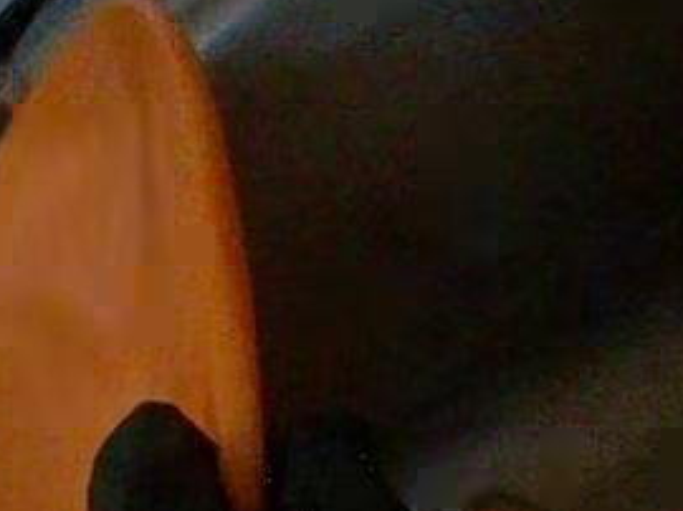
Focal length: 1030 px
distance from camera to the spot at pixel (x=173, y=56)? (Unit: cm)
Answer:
12.2 centimeters
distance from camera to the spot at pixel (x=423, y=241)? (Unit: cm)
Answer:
29.6 centimeters
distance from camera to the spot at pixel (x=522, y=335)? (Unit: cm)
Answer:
32.2 centimeters
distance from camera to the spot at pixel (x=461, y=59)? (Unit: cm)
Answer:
26.7 centimeters
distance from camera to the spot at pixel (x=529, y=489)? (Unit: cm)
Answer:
33.2 centimeters
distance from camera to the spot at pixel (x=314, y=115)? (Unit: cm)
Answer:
26.9 centimeters
